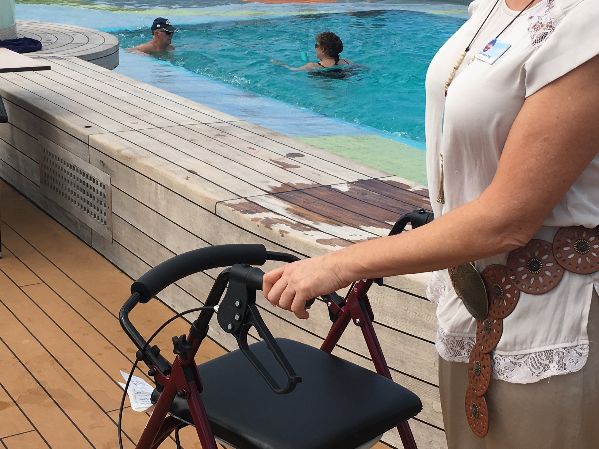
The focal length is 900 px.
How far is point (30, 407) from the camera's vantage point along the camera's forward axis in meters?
2.81

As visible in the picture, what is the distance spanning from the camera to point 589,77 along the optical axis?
1.13 meters

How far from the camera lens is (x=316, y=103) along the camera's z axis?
28.0ft

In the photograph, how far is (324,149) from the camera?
496 centimetres

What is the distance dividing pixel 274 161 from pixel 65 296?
992mm

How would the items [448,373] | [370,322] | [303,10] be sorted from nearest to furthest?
[448,373] → [370,322] → [303,10]

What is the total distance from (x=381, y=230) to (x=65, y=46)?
14.5 feet

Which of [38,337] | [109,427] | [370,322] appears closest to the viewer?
[370,322]

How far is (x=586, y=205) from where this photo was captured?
122 centimetres

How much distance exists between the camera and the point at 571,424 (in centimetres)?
130

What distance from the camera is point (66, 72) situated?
5244 millimetres

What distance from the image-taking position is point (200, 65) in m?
9.46

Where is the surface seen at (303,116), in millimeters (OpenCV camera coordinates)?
(28, -847, 7055)

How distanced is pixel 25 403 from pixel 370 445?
1.54m

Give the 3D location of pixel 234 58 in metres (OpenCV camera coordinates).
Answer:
(-0.72, -1.84, 9.92)

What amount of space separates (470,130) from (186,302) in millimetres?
2299

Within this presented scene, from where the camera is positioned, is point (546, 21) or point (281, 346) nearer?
point (546, 21)

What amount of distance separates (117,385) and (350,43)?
27.5 feet

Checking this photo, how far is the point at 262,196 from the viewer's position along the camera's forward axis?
3.09 metres

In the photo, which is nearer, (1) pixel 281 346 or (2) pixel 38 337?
(1) pixel 281 346

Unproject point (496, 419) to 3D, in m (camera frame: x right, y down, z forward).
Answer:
(0.29, 0.28, 1.36)

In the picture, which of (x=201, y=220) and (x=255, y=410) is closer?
(x=255, y=410)

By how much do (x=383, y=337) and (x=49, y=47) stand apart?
15.3 ft
